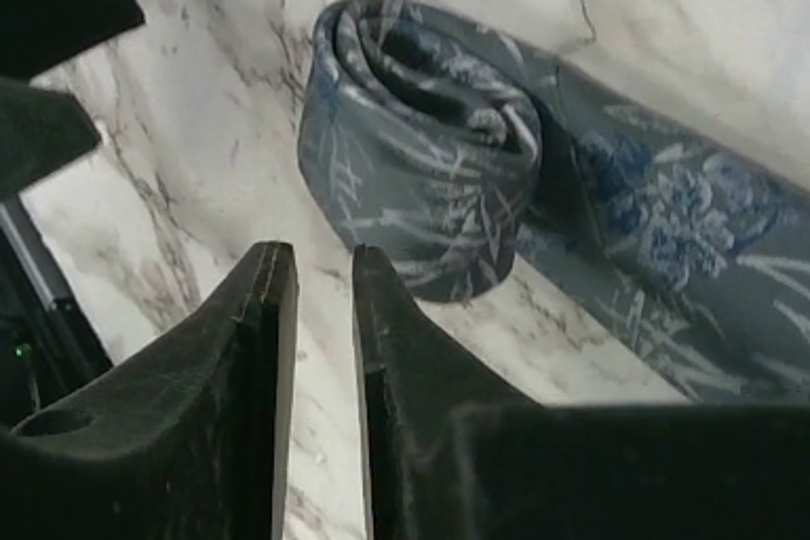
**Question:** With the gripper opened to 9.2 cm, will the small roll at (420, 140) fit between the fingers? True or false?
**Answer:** True

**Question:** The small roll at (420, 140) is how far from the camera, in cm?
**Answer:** Its depth is about 15.7 cm.

